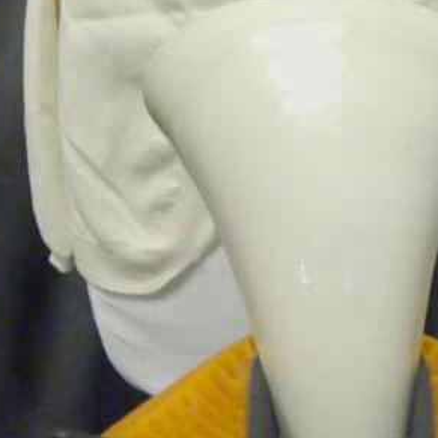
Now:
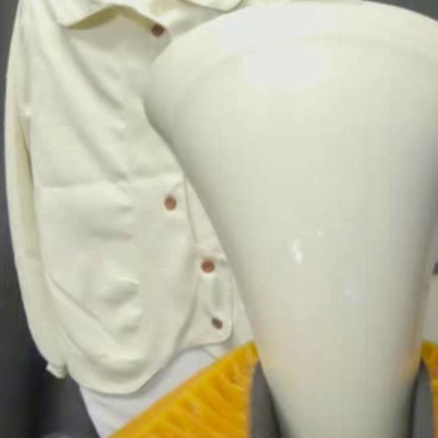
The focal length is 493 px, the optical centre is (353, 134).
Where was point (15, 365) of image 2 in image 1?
[12, 258]
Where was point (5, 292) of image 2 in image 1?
[9, 165]
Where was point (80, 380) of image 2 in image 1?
[89, 275]
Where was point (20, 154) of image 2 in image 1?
out of view
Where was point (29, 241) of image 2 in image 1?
[44, 95]
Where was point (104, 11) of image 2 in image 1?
out of view
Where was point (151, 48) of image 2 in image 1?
out of view
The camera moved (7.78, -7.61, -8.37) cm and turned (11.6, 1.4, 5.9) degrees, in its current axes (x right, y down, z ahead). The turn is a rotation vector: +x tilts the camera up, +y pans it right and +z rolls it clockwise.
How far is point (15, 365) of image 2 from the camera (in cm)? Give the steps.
In image 1: (12, 258)
Lens distortion: too large to triangulate
Estimated depth ~ 57.4 cm
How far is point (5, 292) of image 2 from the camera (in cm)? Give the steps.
In image 1: (9, 165)
Lens distortion: too large to triangulate
Estimated depth ~ 59.7 cm
